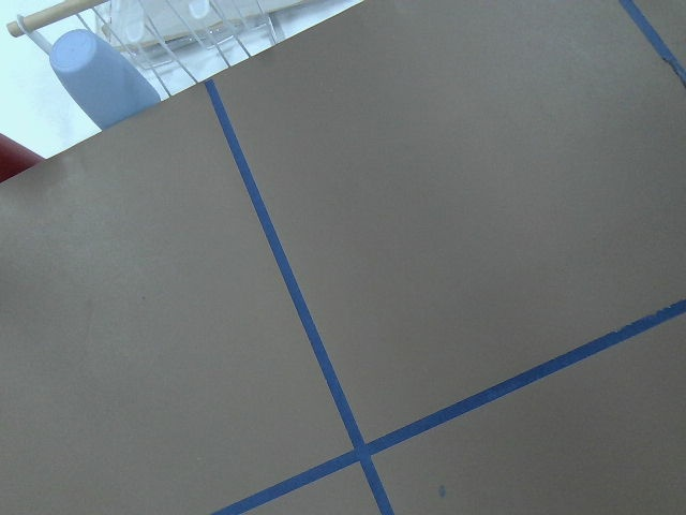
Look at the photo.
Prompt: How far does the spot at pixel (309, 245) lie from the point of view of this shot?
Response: 18.4 inches

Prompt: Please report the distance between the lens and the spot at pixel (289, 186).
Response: 19.1 inches

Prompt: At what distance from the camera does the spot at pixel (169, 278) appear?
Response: 19.0 inches

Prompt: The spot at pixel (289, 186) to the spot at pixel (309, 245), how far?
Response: 2.5 inches

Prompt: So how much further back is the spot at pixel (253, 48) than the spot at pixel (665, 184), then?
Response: 6.8 inches

